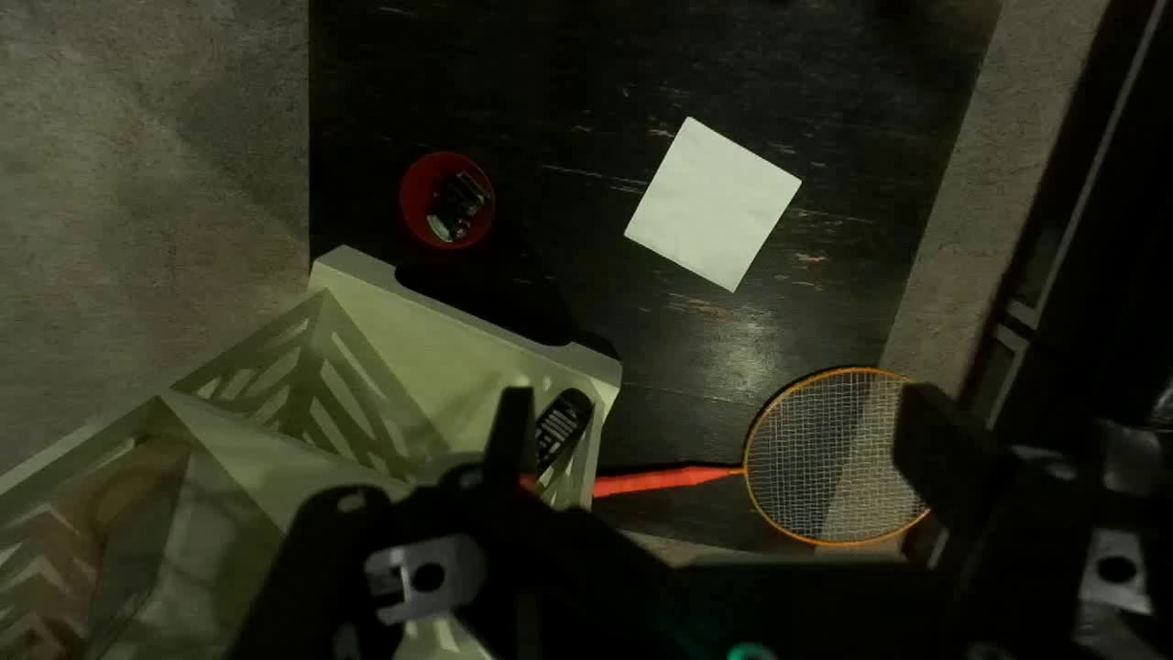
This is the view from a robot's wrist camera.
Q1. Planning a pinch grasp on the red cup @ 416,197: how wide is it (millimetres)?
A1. 124 millimetres.

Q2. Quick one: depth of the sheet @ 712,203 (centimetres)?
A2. 86.4 centimetres.

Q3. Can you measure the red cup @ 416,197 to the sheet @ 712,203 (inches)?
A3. 15.0 inches.

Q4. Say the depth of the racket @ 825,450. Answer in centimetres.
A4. 97.9 centimetres.

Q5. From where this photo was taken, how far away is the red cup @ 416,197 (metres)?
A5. 0.866 metres.

